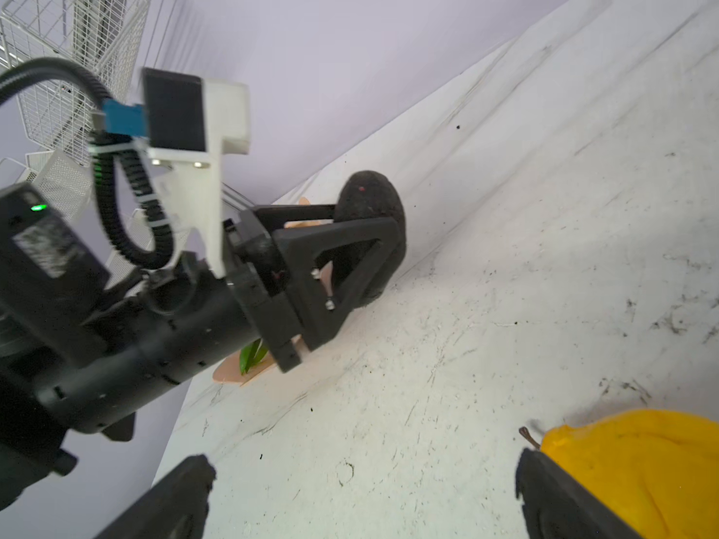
If a laser pointer held at the yellow pear located at [688, 496] put its dot on the black fruit located at [368, 202], in which direction across the image was it shining, right or left?
Left.

Which way, leftward or rightward in the camera's view, must the black fruit located at [368, 202] be slid to knock into the yellow pear located at [688, 496]?
Rightward.

